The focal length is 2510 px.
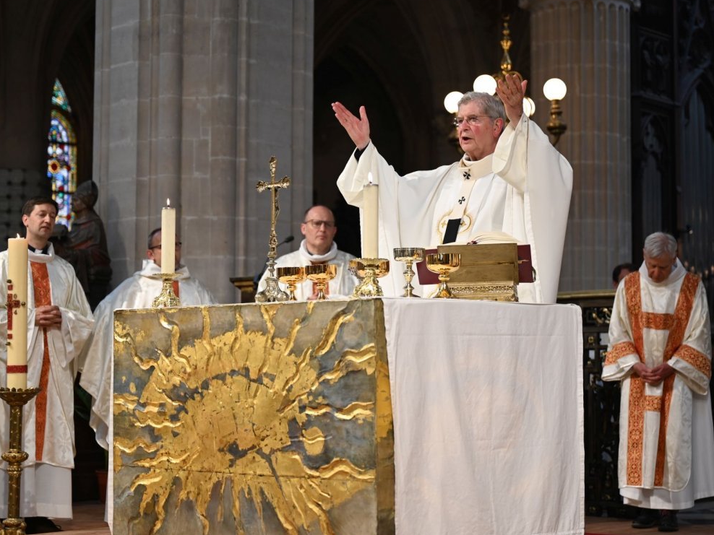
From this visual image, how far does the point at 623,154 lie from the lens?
2690cm

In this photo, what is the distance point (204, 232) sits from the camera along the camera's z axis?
18.5 metres

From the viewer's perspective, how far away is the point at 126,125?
1923cm

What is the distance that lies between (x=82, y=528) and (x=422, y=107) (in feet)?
105

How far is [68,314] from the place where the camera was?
14988 millimetres

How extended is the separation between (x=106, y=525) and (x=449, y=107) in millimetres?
6469

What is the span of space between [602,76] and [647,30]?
2103 mm

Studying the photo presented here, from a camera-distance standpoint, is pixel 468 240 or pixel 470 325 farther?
pixel 468 240

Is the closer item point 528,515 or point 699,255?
point 528,515

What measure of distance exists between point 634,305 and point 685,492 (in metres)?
1.22

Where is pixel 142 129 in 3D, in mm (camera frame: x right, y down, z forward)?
(-1630, -1047, 19042)

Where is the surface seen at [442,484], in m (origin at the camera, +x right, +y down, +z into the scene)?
(0.27, 0.70, 8.02)

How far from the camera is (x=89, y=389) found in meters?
15.7

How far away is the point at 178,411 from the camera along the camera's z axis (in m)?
8.72

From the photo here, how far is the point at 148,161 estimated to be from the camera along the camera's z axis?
62.1ft

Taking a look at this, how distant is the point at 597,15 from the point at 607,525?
1237 cm

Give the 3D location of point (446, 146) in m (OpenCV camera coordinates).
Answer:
(1.44, -1.95, 40.46)

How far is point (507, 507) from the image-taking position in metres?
8.47

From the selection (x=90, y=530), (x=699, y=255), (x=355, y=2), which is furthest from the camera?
(x=355, y=2)

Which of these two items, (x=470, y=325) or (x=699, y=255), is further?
(x=699, y=255)

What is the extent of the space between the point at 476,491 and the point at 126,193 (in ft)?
36.5

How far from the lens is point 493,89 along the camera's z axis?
1984 cm

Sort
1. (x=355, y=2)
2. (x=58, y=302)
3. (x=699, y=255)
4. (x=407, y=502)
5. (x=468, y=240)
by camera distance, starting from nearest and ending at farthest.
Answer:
1. (x=407, y=502)
2. (x=468, y=240)
3. (x=58, y=302)
4. (x=699, y=255)
5. (x=355, y=2)
